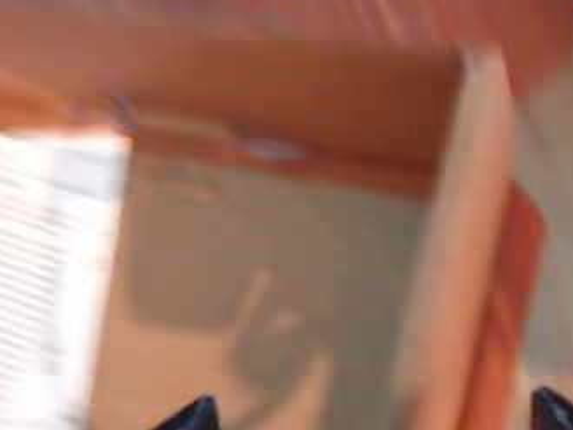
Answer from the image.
| pixel 537,189 depth (from camera) | 20.2 cm. |
| farther target (pixel 540,415, pixel 6,411) | Pixel 6,411. |
| pixel 96,95 distance to camera | 25.1 cm. |
